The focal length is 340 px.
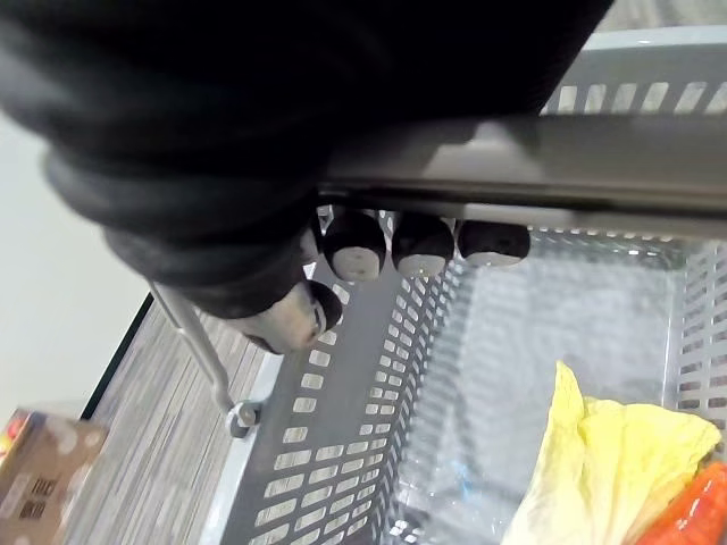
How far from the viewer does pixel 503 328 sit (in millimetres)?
317

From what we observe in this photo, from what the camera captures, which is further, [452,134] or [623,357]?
[623,357]

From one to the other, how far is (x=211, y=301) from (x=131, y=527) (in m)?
1.294

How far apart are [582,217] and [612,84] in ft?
0.637

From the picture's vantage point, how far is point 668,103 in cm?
18.7

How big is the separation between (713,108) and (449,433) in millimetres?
282

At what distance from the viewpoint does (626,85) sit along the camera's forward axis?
0.191 m

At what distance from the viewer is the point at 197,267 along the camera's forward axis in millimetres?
62

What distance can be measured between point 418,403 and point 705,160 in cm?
30.3

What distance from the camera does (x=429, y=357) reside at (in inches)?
13.08

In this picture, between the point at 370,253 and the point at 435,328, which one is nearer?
the point at 370,253

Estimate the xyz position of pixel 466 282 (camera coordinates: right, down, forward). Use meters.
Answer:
(0.112, -0.003, 0.346)

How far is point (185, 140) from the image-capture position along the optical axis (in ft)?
0.153

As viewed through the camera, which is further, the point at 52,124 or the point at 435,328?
the point at 435,328

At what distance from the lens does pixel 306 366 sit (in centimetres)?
18.5

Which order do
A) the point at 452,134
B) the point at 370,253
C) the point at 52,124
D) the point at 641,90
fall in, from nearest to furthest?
the point at 52,124, the point at 452,134, the point at 370,253, the point at 641,90

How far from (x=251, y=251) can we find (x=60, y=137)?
1.19 inches

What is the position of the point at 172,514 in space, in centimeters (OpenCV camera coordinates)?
(-47.9, 60.4, 90.0)

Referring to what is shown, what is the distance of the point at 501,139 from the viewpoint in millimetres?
60

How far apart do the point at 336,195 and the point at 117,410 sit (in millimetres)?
1626

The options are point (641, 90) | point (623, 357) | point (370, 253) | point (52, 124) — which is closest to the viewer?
point (52, 124)

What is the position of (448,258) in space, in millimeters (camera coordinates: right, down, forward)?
(26, -8, 96)

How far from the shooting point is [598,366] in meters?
0.289
